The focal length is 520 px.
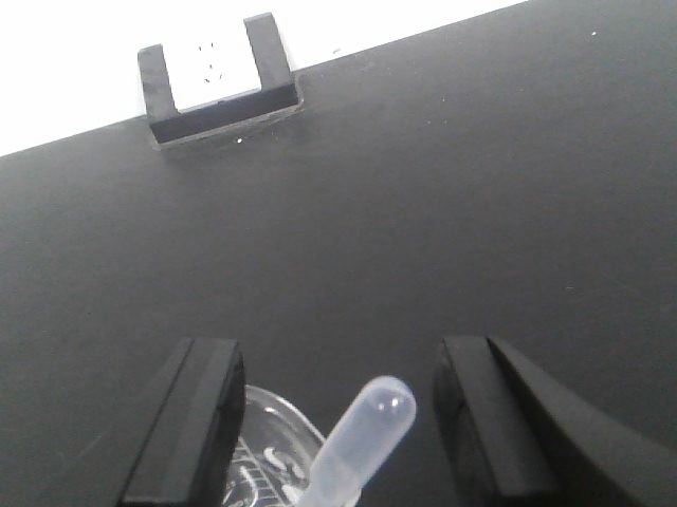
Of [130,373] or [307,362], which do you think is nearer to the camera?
[307,362]

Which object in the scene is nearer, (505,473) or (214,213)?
(505,473)

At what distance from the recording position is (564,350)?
250 millimetres

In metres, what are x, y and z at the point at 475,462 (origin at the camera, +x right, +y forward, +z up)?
(0.022, 0.085, -0.036)

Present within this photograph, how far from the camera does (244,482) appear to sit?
194mm

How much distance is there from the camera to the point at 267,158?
458mm

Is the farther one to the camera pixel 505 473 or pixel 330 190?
pixel 330 190

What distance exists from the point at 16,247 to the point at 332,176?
27.1 cm

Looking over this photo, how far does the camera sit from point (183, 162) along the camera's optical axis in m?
0.49

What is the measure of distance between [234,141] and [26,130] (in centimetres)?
26.2

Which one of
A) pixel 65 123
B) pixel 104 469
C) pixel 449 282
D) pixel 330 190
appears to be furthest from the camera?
pixel 65 123

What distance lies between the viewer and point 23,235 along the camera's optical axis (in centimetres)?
45.2

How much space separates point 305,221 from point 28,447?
0.693ft

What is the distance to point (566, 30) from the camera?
516mm

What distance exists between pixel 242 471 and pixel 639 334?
0.19 meters

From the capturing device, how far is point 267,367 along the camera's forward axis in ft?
0.94

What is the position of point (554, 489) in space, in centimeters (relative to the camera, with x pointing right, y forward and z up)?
(3.1, 7.5, -3.6)

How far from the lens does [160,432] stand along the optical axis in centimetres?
8.2

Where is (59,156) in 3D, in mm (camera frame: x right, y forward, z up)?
(-293, 559, 85)

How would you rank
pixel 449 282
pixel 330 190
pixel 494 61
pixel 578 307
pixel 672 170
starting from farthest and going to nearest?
pixel 494 61
pixel 330 190
pixel 672 170
pixel 449 282
pixel 578 307

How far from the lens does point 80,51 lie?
0.54 meters

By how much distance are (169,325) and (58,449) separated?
0.09m

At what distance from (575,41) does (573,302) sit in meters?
0.33
